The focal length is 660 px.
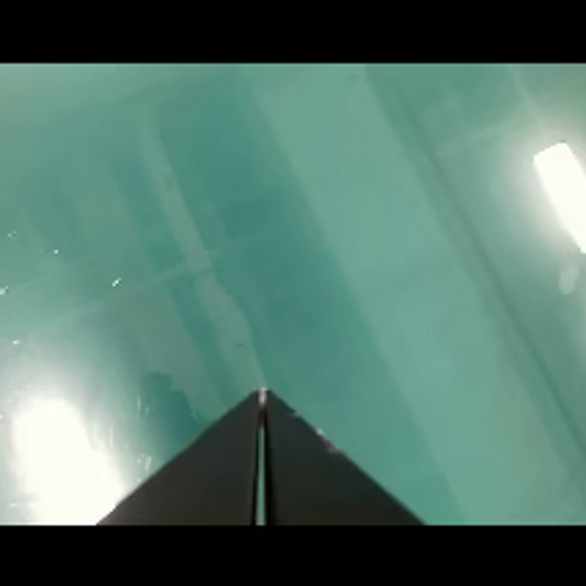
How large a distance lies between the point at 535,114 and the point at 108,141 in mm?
328

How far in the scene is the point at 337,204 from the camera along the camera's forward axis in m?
0.484

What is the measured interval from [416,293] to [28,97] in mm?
307

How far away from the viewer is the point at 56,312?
434 millimetres

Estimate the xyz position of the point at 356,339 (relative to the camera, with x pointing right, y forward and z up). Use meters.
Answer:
(0.045, 0.468, -0.033)

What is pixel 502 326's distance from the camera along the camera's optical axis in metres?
0.490

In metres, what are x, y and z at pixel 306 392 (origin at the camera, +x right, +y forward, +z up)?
(0.009, 0.454, -0.068)

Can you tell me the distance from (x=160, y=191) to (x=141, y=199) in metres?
0.015

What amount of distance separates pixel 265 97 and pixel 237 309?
16.0cm

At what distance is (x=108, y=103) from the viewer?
0.467 m

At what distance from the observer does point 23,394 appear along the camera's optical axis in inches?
16.58

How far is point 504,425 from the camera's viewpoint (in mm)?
476

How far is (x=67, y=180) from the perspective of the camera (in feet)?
1.482

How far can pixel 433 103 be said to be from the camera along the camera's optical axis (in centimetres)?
51.4

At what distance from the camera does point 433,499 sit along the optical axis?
0.457 meters

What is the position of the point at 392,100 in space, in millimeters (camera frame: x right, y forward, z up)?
(75, 508, 147)

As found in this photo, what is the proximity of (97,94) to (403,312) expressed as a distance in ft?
0.876

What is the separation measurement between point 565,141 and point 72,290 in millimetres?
391
